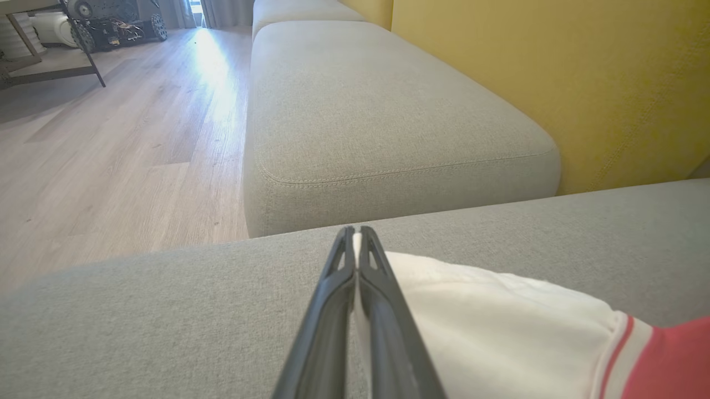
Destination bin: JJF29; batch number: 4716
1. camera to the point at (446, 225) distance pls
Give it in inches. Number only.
10.8
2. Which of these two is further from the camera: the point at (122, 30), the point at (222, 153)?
point at (122, 30)
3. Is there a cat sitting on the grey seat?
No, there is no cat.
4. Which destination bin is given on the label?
The destination bin is JJF29.
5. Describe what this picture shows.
A gripper is at a white and red cloth lying on a grey seat with yellow behind it, with a wooden floor and some wheeled items in the background.
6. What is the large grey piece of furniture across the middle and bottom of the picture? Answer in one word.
Sofa
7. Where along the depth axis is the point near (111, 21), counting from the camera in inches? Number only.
80.2
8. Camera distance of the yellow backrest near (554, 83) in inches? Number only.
20.2
